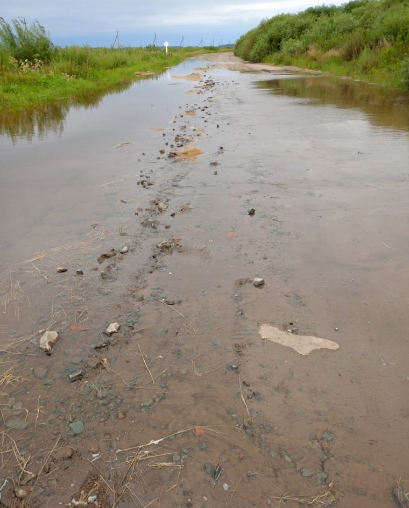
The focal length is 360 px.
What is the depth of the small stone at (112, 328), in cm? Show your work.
Edges: (117, 322), (107, 335)
Real size ≈ 12.6 cm
Size in the image = √((117 - 107)² + (335 - 322)²) = 16 px
Depth = focal length × real size / size in the image = 360 × 12.6 / 16 = 283.5 cm
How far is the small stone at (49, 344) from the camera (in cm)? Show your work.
Edges: (55, 330), (43, 352)
Real size ≈ 18.2 cm
Size in the image = √((55 - 43)² + (352 - 330)²) = 25 px
Depth = focal length × real size / size in the image = 360 × 18.2 / 25 = 262.1 cm
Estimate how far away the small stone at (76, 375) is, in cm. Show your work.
Edges: (68, 378), (84, 372)
Real size ≈ 12.0 cm
Size in the image = √((84 - 68)² + (378 - 372)²) = 17 px
Depth = focal length × real size / size in the image = 360 × 12.0 / 17 = 254.1 cm
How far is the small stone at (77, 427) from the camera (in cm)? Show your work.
Edges: (69, 427), (84, 427)
Real size ≈ 9.0 cm
Size in the image = 84 - 69 = 15 px
Depth = focal length × real size / size in the image = 360 × 9.0 / 15 = 216.0 cm
